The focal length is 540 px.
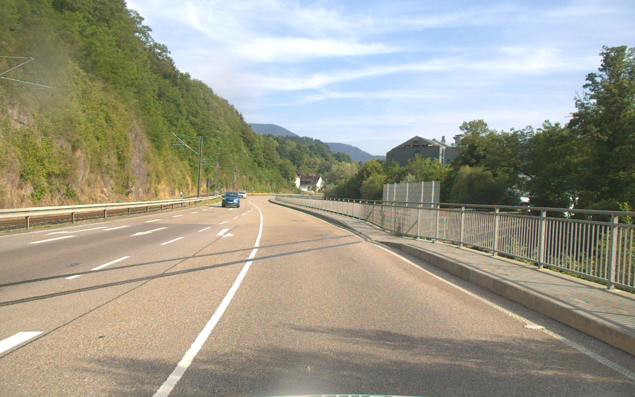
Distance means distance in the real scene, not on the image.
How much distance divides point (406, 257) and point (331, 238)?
232 inches

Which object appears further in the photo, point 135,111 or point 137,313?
point 135,111

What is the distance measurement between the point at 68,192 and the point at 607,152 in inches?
1981

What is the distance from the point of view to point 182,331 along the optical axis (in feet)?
20.4

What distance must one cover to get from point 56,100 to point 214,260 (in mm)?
34447

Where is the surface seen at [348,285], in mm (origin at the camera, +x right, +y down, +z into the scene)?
(541, 1452, 9499)

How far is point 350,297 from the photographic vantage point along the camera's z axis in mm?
8473

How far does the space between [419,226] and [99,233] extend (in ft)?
38.4

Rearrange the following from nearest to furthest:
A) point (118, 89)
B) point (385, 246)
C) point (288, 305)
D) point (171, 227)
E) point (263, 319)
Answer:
point (263, 319)
point (288, 305)
point (385, 246)
point (171, 227)
point (118, 89)

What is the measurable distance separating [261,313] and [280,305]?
0.63 meters

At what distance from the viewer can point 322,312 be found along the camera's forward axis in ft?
24.0

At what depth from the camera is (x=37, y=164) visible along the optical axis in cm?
3457

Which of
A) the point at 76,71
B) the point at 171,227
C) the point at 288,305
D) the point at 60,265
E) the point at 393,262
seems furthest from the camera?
the point at 76,71

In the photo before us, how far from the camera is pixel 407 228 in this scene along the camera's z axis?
21.7 m

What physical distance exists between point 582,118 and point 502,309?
5449 cm

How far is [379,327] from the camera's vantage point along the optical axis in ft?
21.2

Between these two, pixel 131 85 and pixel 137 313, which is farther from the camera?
pixel 131 85

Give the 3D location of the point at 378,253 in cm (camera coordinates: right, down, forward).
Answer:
(167, 143, 1479)

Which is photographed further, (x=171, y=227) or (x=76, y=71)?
(x=76, y=71)

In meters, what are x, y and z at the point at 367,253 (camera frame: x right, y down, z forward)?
(1.37, 1.42, 14.78)

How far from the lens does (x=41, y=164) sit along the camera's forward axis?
34.7m

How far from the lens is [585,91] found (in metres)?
62.6

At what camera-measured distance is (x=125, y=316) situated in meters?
7.00
